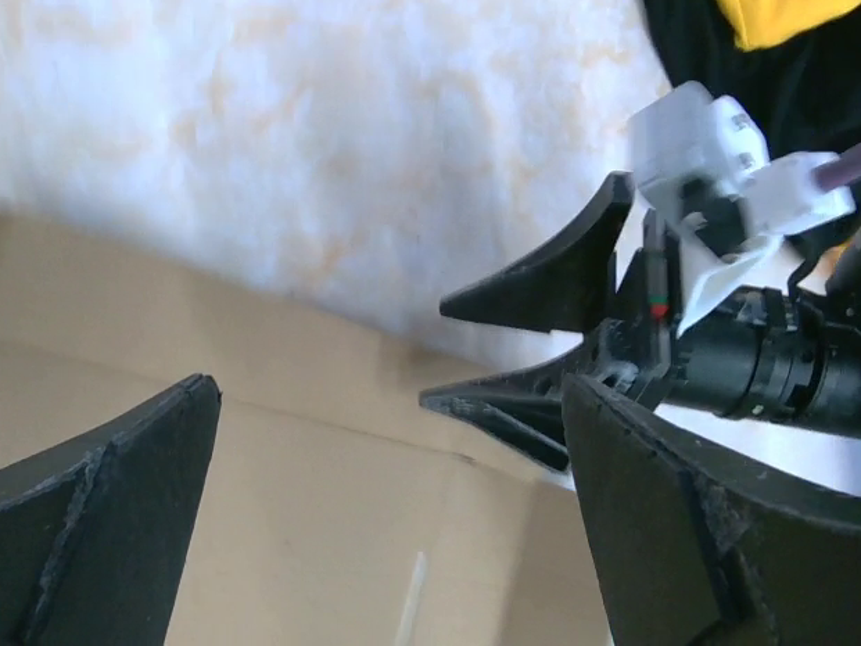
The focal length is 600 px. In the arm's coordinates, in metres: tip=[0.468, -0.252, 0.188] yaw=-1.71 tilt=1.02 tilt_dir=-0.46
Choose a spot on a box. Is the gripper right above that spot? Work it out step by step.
Box: at (388, 535)
Going straight down, the gripper lands at: (231, 374)
Error right in the image ≈ 0.095 m
Error up in the image ≈ -0.092 m
Image right, in the arm's axes = (cos(yaw), sin(yaw)) = (cos(-1.71), sin(-1.71)) = (-0.139, -0.990)
Image up, in the arm's axes = (-sin(yaw), cos(yaw)) = (0.990, -0.139)
Move = error right × image right + error up × image up = 0.095 × (-0.139, -0.990) + (-0.092) × (0.990, -0.139) = (-0.104, -0.081) m
Goal = tip + move = (0.468, -0.252) + (-0.104, -0.081) = (0.364, -0.333) m
Distance to move = √((-0.104)² + (-0.081)²) = 0.132 m
Lined up (within 0.02 m)? 0.132 ≥ 0.02, so no
